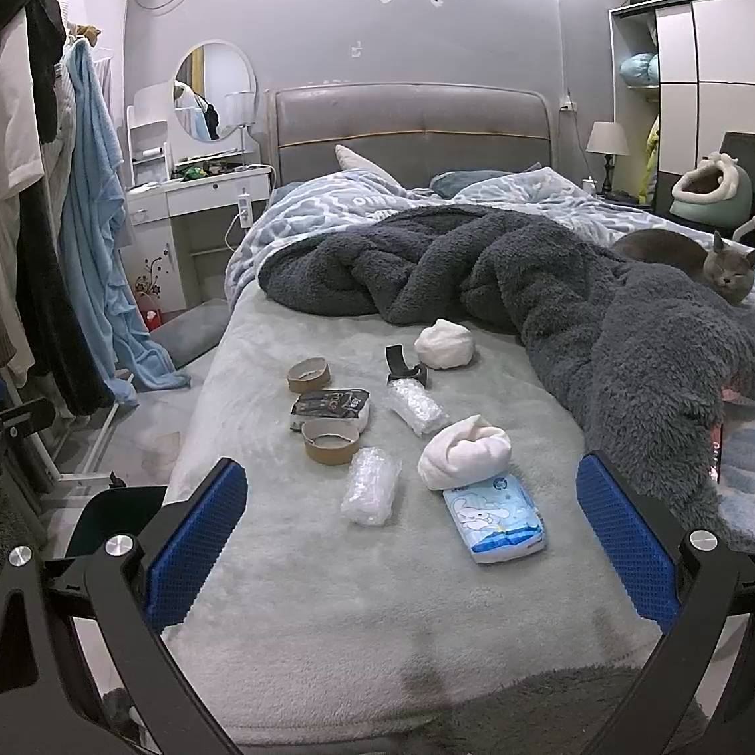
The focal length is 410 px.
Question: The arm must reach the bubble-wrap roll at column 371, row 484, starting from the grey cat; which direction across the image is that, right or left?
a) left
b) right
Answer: a) left

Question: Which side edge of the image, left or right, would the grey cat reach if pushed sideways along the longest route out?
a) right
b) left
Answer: b) left

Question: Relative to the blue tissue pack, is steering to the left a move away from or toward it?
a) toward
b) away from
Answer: b) away from

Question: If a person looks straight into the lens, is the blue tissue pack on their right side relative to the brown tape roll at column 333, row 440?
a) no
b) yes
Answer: a) no

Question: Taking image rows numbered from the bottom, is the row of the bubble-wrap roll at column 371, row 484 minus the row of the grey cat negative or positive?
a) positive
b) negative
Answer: b) negative

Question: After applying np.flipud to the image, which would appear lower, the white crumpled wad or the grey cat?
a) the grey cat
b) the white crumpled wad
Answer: a) the grey cat

